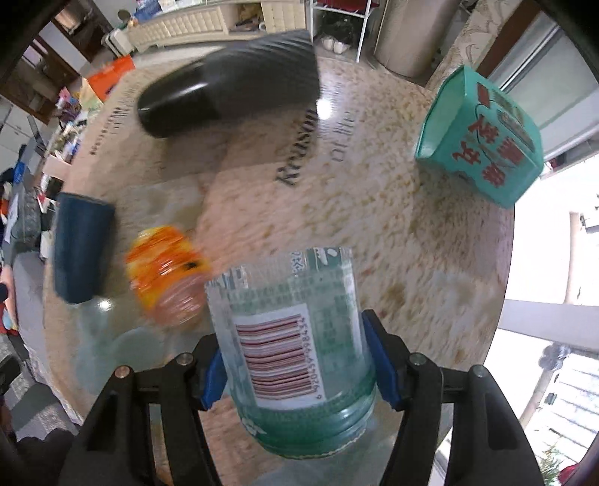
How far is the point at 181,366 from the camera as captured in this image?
6.9cm

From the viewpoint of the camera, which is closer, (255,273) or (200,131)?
(255,273)

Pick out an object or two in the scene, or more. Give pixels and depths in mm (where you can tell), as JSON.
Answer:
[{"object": "desk", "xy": [374, 209], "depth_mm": 178}, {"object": "clear green-tinted cup", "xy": [292, 336]}, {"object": "teal hexagonal tin", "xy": [483, 138], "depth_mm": 103}]

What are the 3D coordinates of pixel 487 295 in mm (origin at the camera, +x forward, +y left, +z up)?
(166, -180, -39)

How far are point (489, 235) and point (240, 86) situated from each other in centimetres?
26.7

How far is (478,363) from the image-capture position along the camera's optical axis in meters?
0.16

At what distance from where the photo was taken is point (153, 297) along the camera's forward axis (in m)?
0.14

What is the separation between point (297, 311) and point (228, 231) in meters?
0.14

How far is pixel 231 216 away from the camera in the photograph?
7.25 inches

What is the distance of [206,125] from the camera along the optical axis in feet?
0.64

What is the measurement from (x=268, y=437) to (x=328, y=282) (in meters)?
0.07

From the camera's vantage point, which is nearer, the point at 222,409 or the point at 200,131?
the point at 222,409

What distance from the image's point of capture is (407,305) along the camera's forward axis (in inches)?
6.73

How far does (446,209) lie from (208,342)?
0.21m

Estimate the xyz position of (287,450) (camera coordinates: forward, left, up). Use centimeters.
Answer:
(6.6, 0.6, -7.6)

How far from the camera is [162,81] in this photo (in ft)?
0.43

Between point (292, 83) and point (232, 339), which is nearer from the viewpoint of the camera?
point (232, 339)

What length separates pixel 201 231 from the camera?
0.606 feet
